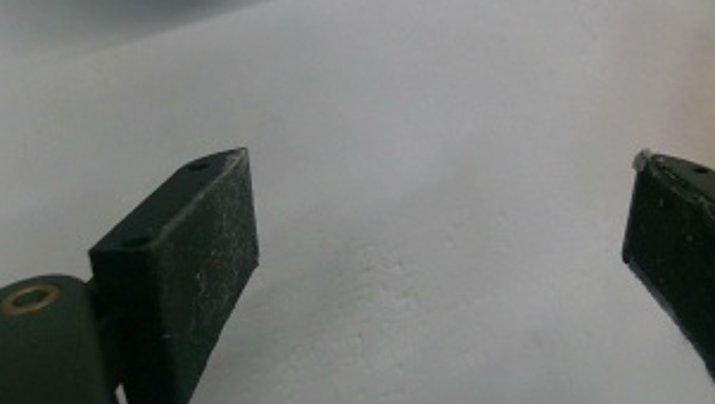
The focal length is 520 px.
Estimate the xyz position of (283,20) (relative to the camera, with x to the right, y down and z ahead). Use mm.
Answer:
(-24, -61, 174)

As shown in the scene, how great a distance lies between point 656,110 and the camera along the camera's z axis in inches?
7.11

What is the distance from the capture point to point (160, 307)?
0.075 metres

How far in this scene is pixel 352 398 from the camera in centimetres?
12.6

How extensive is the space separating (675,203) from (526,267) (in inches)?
2.58

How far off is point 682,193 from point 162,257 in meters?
0.083

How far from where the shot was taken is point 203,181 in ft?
0.301

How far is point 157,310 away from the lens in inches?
2.94

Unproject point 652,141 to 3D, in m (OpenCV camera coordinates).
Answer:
(0.105, -0.022, 0.174)

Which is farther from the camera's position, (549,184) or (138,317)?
(549,184)

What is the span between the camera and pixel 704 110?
18.5 centimetres

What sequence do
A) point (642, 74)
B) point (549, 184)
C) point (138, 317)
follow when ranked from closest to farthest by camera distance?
point (138, 317) < point (549, 184) < point (642, 74)

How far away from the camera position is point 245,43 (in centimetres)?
16.7

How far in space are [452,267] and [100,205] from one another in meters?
0.094

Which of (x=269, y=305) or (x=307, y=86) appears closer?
(x=269, y=305)

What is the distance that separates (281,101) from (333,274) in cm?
5.7

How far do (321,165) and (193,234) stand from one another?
7.2 cm

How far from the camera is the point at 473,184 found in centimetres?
15.6

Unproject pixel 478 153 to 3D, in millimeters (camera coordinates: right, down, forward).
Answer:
(39, -16, 161)

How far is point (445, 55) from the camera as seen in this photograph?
177 mm

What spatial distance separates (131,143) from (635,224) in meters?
0.129

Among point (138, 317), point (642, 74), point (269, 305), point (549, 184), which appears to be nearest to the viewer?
point (138, 317)

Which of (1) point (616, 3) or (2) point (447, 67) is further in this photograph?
(1) point (616, 3)
